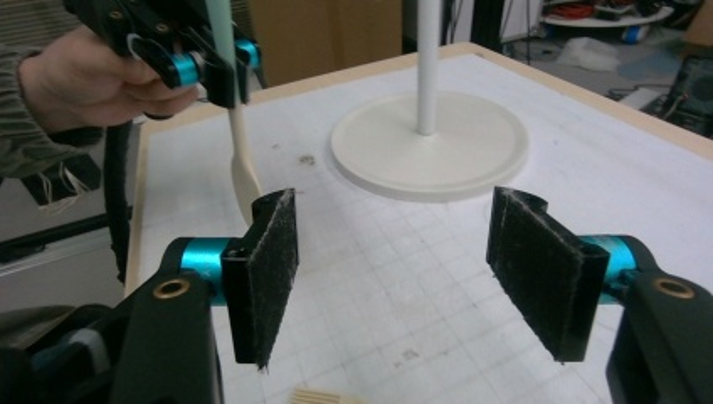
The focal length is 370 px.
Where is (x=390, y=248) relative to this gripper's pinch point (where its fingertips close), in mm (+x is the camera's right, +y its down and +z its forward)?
(18, 30, 175)

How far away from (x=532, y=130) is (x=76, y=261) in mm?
1435

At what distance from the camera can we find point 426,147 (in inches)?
14.73

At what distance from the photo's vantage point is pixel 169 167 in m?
0.413

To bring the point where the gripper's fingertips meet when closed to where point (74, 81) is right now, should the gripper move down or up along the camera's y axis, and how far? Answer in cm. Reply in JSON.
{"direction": "up", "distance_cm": 8.2}

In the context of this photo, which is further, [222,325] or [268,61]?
[268,61]

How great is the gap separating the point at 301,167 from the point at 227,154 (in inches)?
3.97

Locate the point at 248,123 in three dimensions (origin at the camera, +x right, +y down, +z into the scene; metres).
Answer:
(-0.142, -0.102, 0.478)

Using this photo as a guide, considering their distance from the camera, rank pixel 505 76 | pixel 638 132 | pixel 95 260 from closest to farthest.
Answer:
pixel 638 132, pixel 505 76, pixel 95 260

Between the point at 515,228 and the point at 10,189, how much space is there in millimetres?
2191

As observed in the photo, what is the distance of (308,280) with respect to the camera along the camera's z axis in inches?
10.66

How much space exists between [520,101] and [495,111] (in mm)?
66

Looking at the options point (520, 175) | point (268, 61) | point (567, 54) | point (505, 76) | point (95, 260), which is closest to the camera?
point (520, 175)

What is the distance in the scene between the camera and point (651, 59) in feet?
6.501

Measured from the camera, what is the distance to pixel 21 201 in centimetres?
153.8

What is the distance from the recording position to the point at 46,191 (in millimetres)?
1489

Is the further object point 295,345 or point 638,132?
point 638,132

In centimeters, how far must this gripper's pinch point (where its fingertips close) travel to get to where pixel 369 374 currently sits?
13.8

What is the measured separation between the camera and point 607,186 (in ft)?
1.053

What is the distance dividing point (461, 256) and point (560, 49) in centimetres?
245.9

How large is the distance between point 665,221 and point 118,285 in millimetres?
1321

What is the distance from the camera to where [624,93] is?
172.7cm

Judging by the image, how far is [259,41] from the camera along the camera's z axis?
1836 mm

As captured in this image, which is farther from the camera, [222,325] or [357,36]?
[357,36]

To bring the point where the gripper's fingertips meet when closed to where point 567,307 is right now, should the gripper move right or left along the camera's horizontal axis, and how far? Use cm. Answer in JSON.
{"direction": "right", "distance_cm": 3.2}

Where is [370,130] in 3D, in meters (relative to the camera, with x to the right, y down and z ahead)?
(0.016, -0.080, 0.412)

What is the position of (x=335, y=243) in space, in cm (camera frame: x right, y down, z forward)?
(-1.7, 3.4, 29.7)
